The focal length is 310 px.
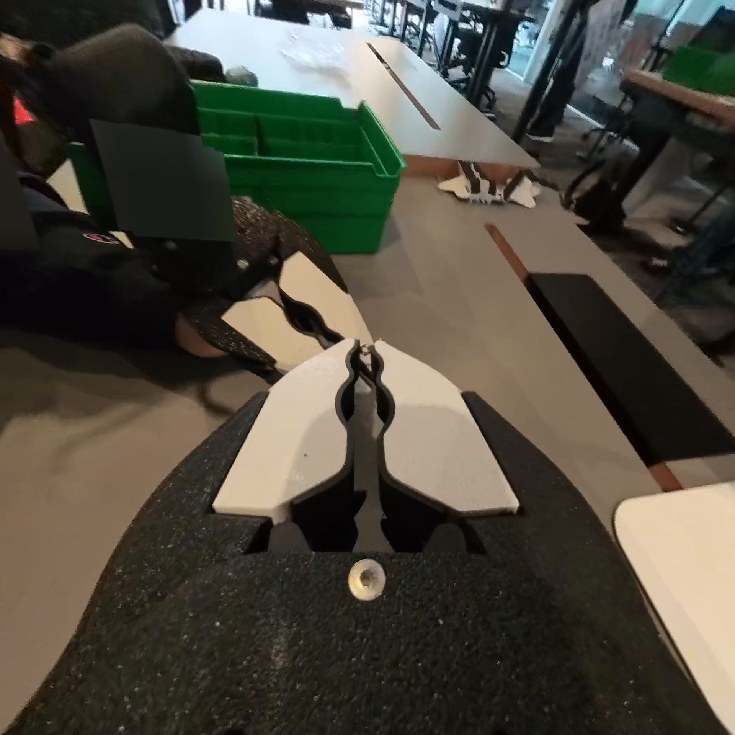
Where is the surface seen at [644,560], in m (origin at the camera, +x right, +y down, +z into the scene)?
(0.189, 0.131, 0.210)

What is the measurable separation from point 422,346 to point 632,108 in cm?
487.1

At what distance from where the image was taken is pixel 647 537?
8.63 inches

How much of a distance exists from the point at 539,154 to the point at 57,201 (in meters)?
3.753

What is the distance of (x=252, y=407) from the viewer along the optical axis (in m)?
0.089

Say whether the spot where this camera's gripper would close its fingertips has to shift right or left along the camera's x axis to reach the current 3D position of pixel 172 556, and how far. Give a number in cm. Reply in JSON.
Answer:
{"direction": "left", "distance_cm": 3.5}

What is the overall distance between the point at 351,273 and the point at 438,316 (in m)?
0.113

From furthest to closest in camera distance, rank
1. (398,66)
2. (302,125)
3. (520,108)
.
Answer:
(520,108), (398,66), (302,125)

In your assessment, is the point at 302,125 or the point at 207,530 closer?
the point at 207,530

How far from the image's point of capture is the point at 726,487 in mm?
251

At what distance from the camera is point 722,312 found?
5.497 ft

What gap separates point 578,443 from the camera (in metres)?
0.262

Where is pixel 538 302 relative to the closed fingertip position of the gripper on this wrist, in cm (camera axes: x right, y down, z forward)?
(21.3, -7.1, 24.1)

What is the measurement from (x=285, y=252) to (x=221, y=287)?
0.044 m

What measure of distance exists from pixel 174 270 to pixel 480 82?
14.410 feet

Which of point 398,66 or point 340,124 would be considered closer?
point 340,124

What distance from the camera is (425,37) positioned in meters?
3.913

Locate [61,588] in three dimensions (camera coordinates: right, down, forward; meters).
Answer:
(-0.162, 0.117, 0.163)

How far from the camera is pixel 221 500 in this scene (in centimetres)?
6.4

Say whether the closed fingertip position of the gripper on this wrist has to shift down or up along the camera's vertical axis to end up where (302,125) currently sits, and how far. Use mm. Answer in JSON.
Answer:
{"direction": "up", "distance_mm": 320}

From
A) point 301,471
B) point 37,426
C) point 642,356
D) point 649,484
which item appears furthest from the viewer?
point 642,356

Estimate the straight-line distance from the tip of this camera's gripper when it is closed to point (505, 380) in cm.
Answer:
20.1

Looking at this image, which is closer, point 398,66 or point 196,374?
point 196,374

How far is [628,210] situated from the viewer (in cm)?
207.9

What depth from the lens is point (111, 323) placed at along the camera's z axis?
0.229m

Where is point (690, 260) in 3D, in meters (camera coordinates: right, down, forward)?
(1.669, -0.556, 1.596)

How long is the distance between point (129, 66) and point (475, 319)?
0.312 metres
